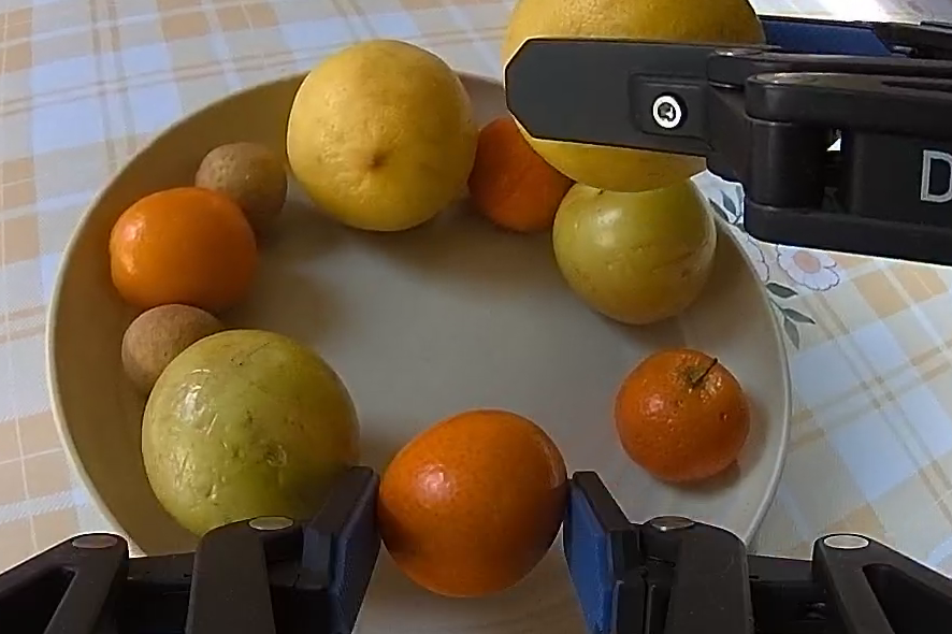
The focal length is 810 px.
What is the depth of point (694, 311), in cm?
23.6
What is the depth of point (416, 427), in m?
0.206
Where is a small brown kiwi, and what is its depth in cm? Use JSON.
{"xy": [169, 329], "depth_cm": 18.3}
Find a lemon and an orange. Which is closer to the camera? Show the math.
Lemon: at (384, 125), depth: about 20.6 cm
Orange: at (473, 499), depth: about 12.9 cm
Depths: 12.9 < 20.6
Closer to the camera: orange
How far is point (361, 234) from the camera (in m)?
0.241
